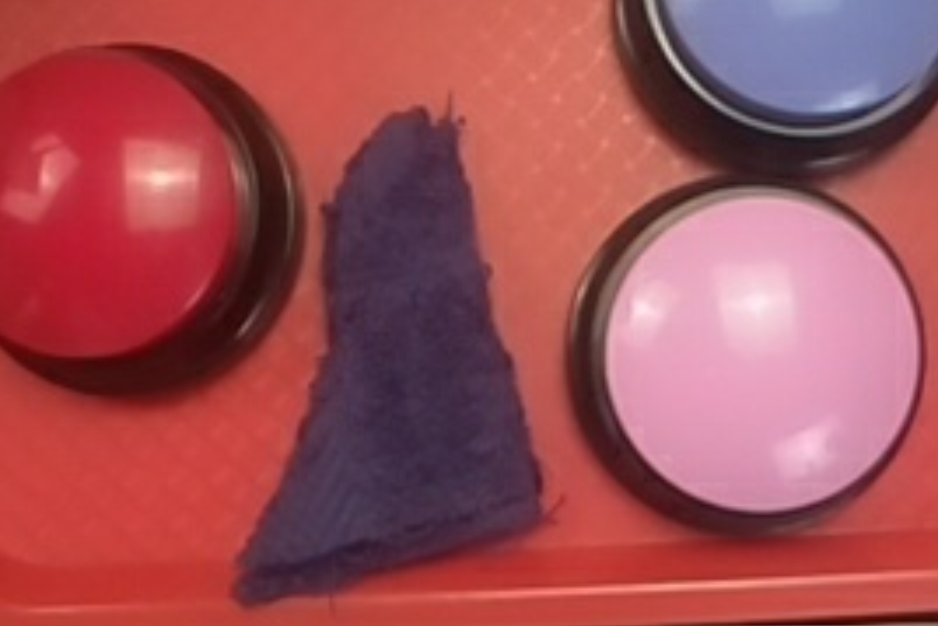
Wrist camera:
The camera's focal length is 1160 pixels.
To move the red button seen at (103, 208) off the picture by the shortest route, should it be slid right or left?
A: right
B: left
=> B
In pixel coordinates with the origin at the top-left and y increasing downward, which has the larger y value: the red button seen at (103, 208) or the pink button seen at (754, 347)?
A: the red button
B: the pink button
=> B
